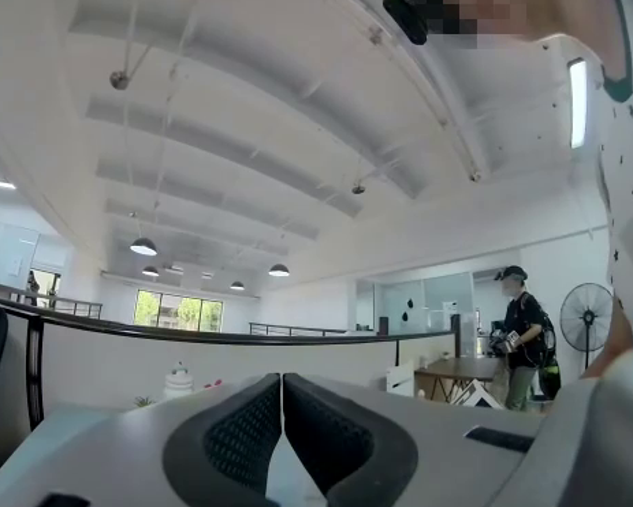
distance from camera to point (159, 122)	7 ft.
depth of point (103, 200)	10 ft.
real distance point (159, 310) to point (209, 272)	6 ft.
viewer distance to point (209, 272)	17 ft.
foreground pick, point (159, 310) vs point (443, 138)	Point (443, 138).
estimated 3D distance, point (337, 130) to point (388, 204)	8 ft.
